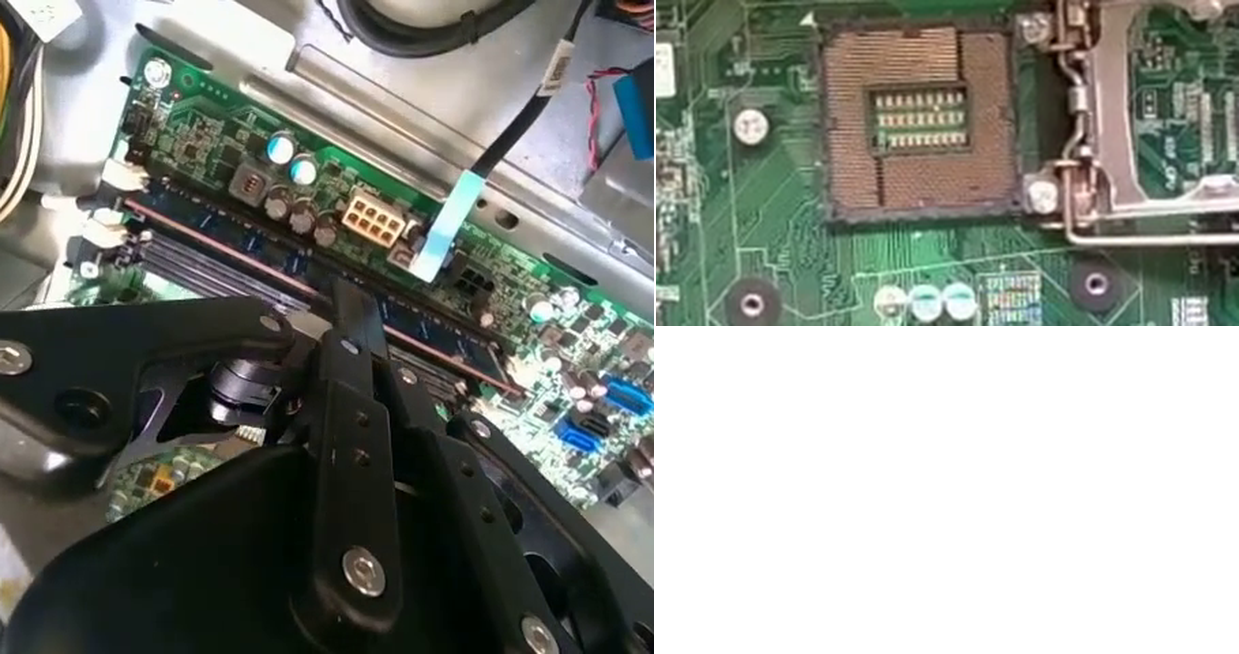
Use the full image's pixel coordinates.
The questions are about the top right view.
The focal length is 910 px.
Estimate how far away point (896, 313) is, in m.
0.198
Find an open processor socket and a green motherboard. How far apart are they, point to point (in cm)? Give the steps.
Open processor socket: pixel (900, 115), depth ≈ 19.4 cm
Green motherboard: pixel (730, 225), depth ≈ 19.5 cm
Offset across the image ≈ 4.3 cm
Depth offset = 19.5 − 19.4 = 0.1 cm
Distance = √(offset across the image² + depth offset²) = √(4.3² + 0.1²) = 4.3 cm
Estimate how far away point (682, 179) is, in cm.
19.4
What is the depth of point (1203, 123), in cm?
19.8
